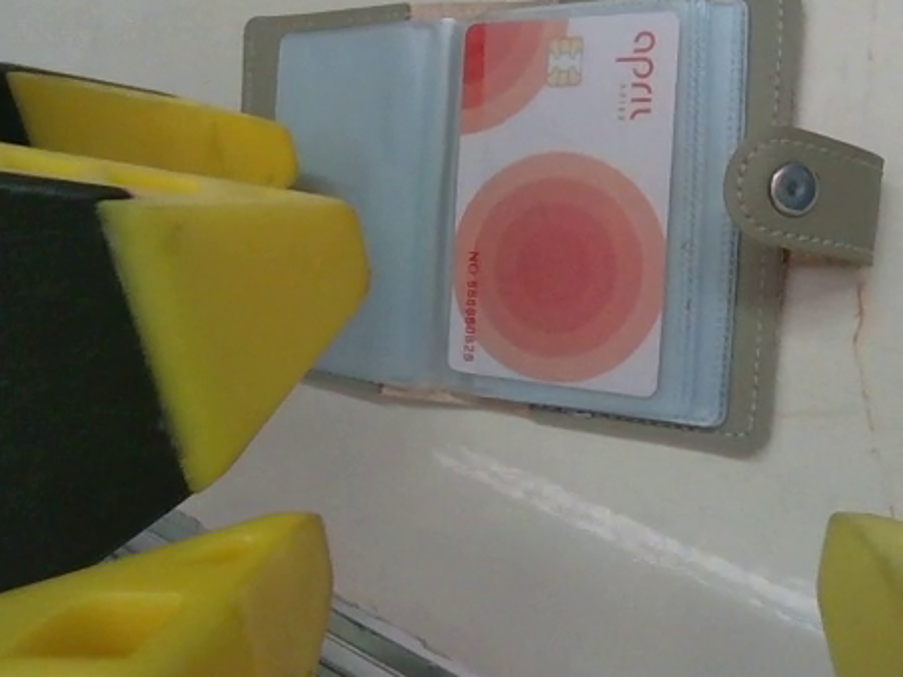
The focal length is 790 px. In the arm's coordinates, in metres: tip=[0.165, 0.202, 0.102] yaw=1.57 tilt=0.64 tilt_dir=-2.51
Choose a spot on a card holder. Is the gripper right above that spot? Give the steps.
Card holder: pixel (760, 372)
Going straight down, the gripper lands at: (732, 440)
Gap right in the picture ≈ 0.006 m
Gap up in the picture ≈ 0.015 m
Picture right, in the arm's axes = (cos(yaw), sin(yaw)) = (cos(1.57), sin(1.57)) = (0.001, 1.000)
Picture up, in the arm's axes = (-sin(yaw), cos(yaw)) = (-1.000, 0.001)
Move = gap right * picture right + gap up * picture up = 0.006 * (0.001, 1.000) + 0.015 * (-1.000, 0.001) = (-0.015, 0.006) m
Target = tip + move = (0.165, 0.202) + (-0.015, 0.006) = (0.150, 0.208) m
Length of the move = sqrt((-0.015)^2 + 0.006^2) = 0.016 m
Lined up (within 0.02 m)? 0.016 < 0.02, so yes
